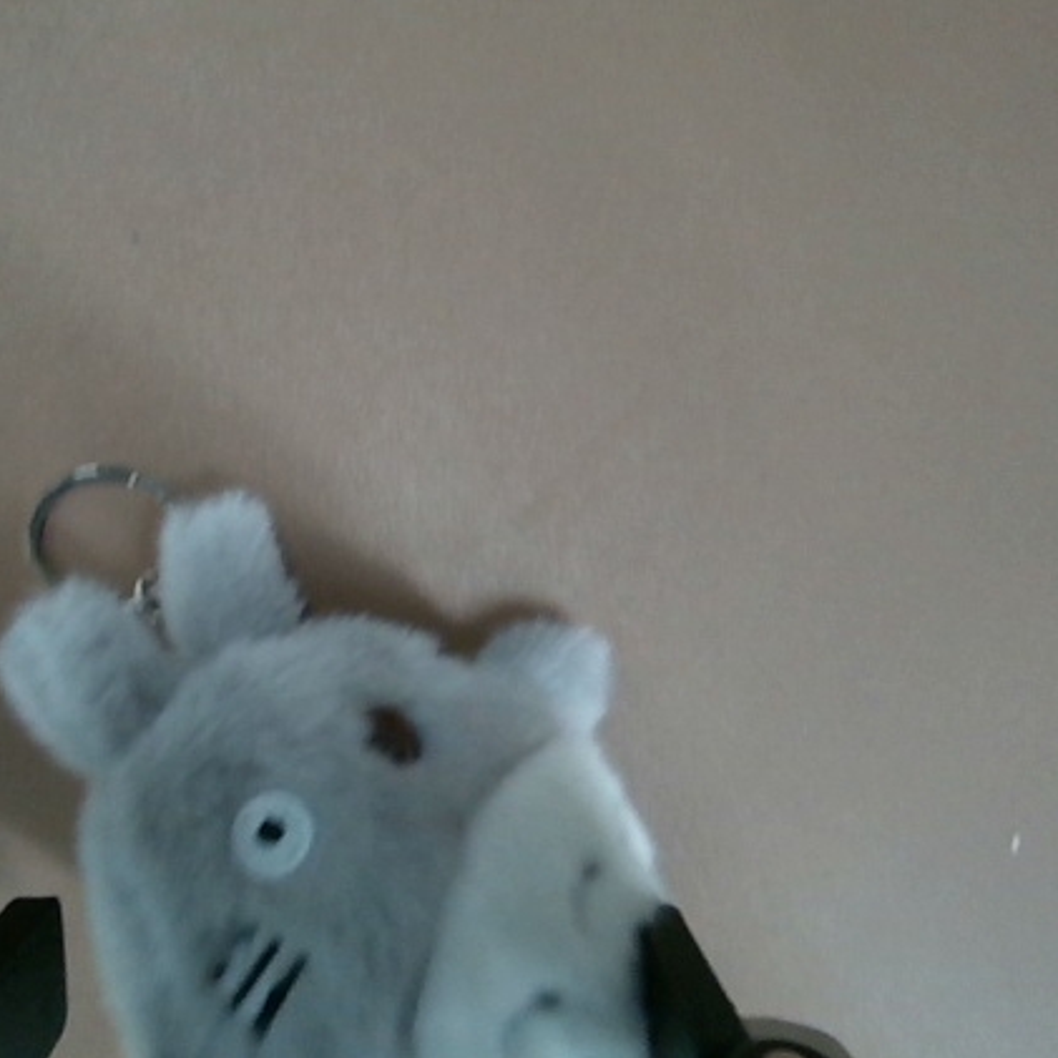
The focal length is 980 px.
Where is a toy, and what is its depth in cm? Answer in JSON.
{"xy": [348, 908], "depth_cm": 13.2}
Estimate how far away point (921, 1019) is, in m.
0.246
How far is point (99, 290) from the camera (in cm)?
14.1
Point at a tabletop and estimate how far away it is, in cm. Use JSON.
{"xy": [725, 355], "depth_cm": 17.2}
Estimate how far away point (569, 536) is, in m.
0.174
